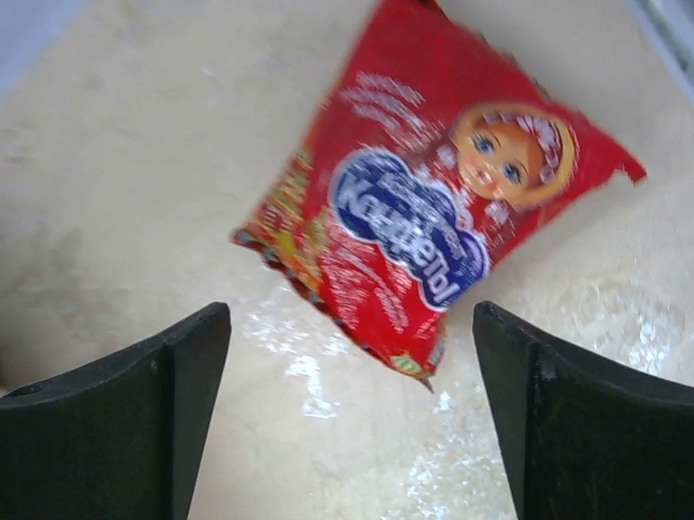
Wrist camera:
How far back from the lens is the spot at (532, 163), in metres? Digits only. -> 0.233
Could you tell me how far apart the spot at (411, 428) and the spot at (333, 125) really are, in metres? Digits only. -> 0.250
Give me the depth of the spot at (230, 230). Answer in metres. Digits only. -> 0.391
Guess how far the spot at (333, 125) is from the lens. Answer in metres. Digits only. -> 0.294
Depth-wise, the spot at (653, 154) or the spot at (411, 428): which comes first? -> spot at (653, 154)
